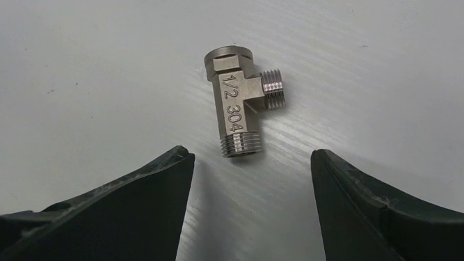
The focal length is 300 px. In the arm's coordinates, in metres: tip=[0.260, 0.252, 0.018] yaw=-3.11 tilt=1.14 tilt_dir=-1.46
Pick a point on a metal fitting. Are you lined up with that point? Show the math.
Metal fitting: pixel (240, 111)
Where the gripper would land if it went straight down: (250, 156)
Gap right in the image ≈ -0.003 m
Gap up in the image ≈ 0.021 m
Image right, in the arm's axes = (cos(yaw), sin(yaw)) = (cos(-3.11), sin(-3.11)) = (-1.000, -0.032)
Image up, in the arm's axes = (-sin(yaw), cos(yaw)) = (0.032, -1.000)
Move = gap right · image right + gap up · image up = -0.003 · (-1.000, -0.032) + 0.021 · (0.032, -1.000) = (0.004, -0.021) m
Goal = tip + move = (0.260, 0.252) + (0.004, -0.021) = (0.264, 0.231) m
Length of the move = √(0.004² + (-0.021)²) = 0.021 m
Lined up (within 0.02 m)? 0.021 ≥ 0.02, so no
